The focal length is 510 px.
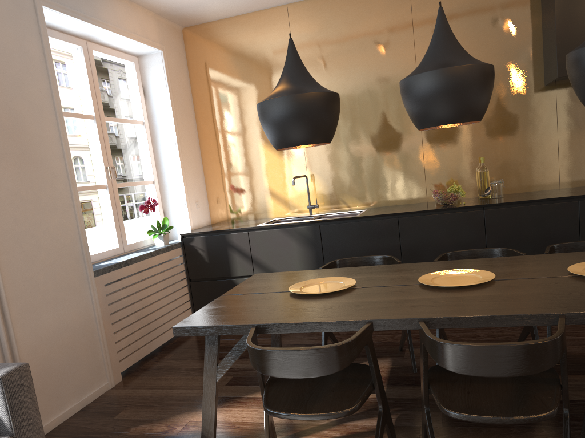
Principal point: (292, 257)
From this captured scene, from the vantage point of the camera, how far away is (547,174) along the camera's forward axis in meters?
4.22

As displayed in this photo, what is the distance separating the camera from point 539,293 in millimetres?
2073

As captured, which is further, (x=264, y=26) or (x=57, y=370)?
(x=264, y=26)

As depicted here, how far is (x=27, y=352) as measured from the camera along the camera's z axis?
2815 mm

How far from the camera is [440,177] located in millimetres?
4455

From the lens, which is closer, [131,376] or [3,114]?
[3,114]

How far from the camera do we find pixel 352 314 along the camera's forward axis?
6.91 feet

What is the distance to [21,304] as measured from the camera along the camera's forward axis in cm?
280

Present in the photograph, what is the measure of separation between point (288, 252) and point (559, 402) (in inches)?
107

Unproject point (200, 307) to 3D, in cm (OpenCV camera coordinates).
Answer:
(-83, 45, 457)

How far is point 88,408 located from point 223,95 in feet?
10.1

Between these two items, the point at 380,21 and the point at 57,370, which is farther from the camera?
the point at 380,21

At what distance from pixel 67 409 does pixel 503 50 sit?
4.19m

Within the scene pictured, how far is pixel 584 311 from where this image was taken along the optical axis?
5.86 ft

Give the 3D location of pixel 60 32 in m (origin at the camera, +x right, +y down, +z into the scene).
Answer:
(-1.66, -1.60, 3.60)

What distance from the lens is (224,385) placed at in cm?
326

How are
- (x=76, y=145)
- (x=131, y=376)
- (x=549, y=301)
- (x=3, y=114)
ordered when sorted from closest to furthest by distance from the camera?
(x=549, y=301)
(x=3, y=114)
(x=131, y=376)
(x=76, y=145)

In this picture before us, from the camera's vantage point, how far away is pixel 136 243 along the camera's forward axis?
4.28m

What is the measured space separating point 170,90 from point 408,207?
7.70 ft

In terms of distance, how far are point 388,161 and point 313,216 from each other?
2.74 ft

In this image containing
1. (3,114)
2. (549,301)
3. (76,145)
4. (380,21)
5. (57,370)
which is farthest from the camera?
(76,145)

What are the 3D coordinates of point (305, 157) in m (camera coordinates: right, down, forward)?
(0.13, -0.94, 4.76)

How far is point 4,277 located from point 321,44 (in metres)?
3.26
